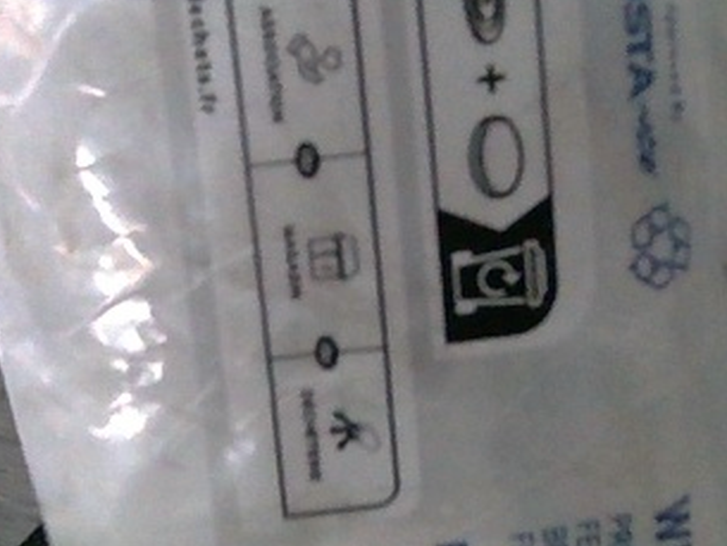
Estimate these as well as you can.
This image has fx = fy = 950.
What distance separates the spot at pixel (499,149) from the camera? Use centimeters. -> Approx. 6.2 cm.
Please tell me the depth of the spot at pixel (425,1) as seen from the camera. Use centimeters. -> Approx. 6.0 cm.
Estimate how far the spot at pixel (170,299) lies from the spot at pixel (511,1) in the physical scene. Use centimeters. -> Approx. 2.9 cm.
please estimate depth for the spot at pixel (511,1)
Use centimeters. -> Approx. 6.1 cm.
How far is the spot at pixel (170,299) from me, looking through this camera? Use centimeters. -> Approx. 6.3 cm.
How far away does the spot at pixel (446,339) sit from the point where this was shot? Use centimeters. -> Approx. 6.3 cm.
